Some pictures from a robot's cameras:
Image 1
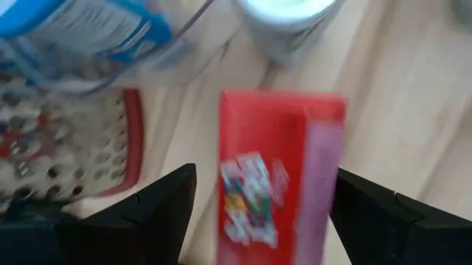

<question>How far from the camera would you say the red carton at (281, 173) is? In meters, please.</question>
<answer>0.08</answer>
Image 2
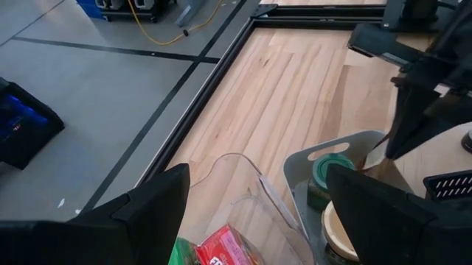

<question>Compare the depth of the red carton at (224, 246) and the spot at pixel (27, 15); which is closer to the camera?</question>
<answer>red carton at (224, 246)</answer>
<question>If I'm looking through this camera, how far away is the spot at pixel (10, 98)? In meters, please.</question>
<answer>1.70</answer>
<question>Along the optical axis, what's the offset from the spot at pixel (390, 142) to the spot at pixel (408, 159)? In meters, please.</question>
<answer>0.12</answer>
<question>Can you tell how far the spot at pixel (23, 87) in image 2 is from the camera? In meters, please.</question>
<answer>2.57</answer>
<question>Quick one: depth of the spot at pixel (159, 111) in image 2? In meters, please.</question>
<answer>1.84</answer>
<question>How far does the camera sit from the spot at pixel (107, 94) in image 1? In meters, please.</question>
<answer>0.19</answer>
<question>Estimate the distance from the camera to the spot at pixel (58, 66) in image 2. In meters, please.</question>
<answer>2.68</answer>
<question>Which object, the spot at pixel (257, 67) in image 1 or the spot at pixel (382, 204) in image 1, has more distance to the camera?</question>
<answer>spot at pixel (257, 67) in image 1</answer>
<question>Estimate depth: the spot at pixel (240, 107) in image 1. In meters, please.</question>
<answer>0.08</answer>
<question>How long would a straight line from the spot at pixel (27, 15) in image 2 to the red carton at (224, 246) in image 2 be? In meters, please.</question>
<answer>5.12</answer>
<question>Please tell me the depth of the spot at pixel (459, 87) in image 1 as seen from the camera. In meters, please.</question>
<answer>0.17</answer>
